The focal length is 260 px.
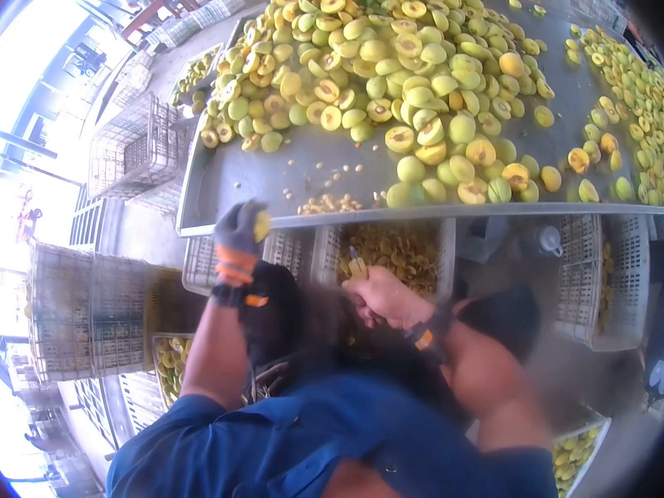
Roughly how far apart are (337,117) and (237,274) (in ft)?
1.371

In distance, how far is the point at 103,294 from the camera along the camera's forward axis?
0.649 meters

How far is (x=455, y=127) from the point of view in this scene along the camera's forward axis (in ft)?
1.380

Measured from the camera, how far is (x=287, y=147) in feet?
1.985

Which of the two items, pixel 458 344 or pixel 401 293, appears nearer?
pixel 458 344

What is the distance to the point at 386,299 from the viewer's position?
36.2cm

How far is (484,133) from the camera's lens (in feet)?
1.463

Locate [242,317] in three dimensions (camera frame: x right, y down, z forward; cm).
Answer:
(-14.9, 11.5, 40.2)

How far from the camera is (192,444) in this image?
0.155 m

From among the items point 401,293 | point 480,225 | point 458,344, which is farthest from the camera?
point 480,225

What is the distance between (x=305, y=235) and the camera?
1.000 metres

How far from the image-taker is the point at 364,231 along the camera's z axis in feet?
2.829

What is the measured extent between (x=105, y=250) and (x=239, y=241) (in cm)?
195.9

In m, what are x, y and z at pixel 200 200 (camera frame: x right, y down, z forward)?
(-0.373, -0.139, 0.657)

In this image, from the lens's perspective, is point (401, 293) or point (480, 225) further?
point (480, 225)

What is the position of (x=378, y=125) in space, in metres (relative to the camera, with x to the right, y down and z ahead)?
(0.114, -0.296, 0.560)

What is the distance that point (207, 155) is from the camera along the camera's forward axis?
0.678 metres

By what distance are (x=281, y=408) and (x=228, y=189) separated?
0.566 meters

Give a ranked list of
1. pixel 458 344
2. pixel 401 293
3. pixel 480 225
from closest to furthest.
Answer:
pixel 458 344
pixel 401 293
pixel 480 225

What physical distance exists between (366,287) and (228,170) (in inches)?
19.98

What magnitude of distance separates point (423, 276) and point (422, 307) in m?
0.455

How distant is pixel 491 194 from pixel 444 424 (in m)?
0.404
